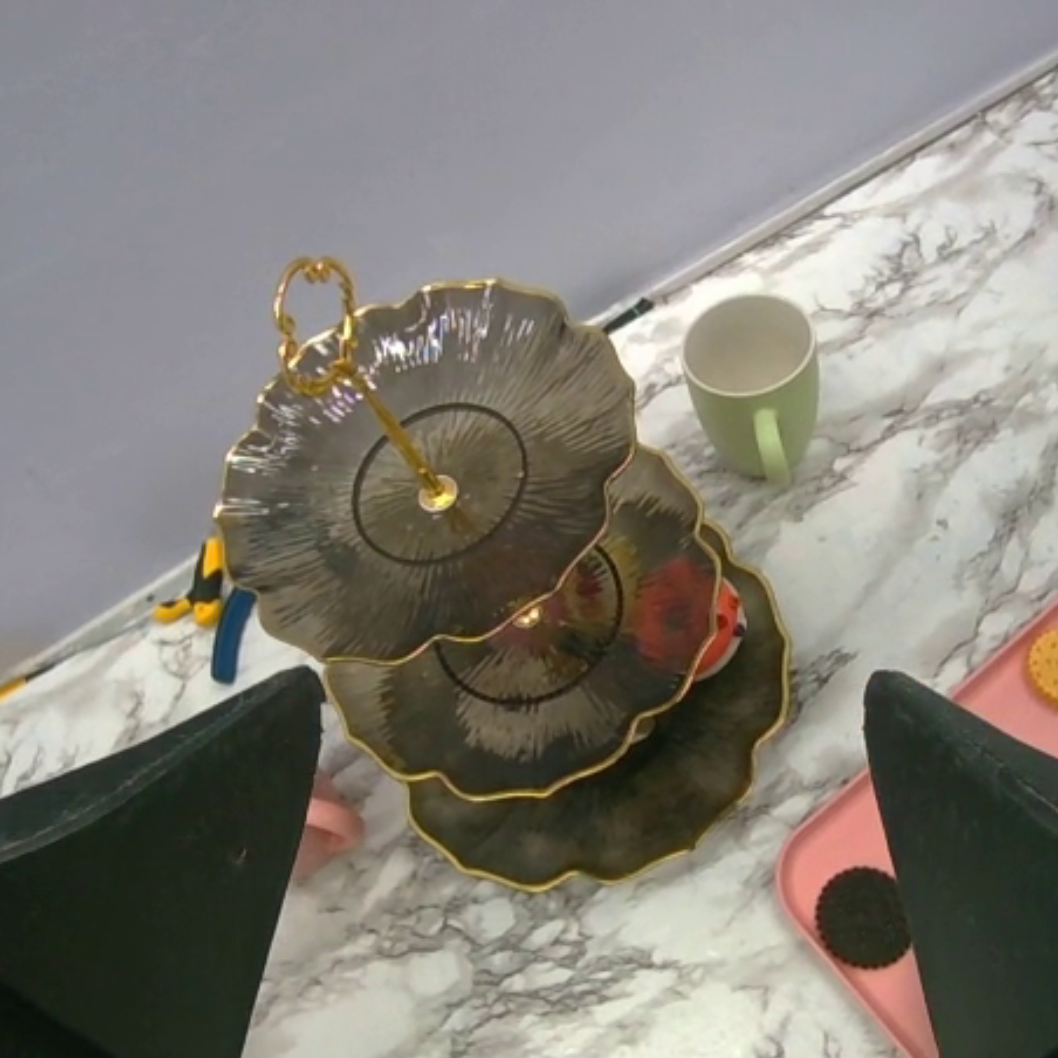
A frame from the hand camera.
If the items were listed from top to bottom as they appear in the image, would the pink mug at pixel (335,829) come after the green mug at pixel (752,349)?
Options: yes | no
yes

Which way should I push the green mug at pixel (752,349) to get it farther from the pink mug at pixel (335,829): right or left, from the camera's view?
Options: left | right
right

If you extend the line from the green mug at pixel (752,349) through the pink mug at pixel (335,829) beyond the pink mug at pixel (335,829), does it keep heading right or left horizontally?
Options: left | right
left

